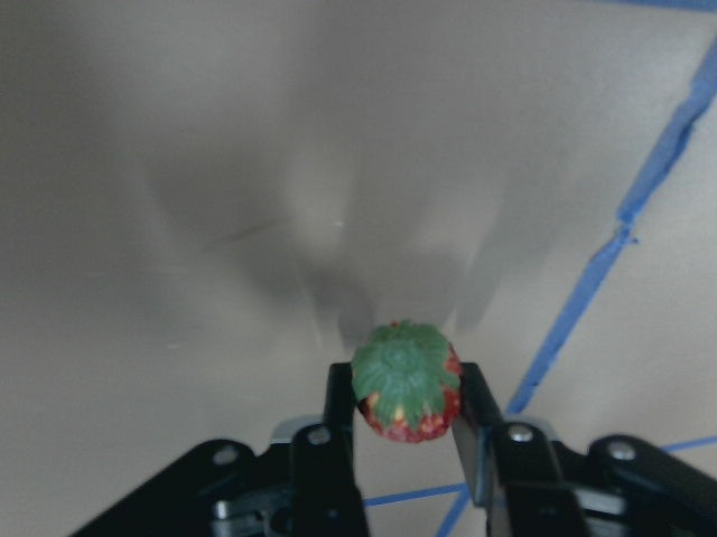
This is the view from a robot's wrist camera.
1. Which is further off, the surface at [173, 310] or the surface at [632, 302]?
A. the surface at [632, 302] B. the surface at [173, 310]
A
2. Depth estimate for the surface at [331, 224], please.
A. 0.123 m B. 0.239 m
A
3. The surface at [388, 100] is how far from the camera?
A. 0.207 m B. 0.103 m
B
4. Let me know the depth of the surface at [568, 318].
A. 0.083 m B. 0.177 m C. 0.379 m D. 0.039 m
B
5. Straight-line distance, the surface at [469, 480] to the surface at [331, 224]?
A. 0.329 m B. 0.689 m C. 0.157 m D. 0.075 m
D
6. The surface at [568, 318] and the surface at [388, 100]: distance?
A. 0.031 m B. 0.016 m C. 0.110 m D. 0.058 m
C
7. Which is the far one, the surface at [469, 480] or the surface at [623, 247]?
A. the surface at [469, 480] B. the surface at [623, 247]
B
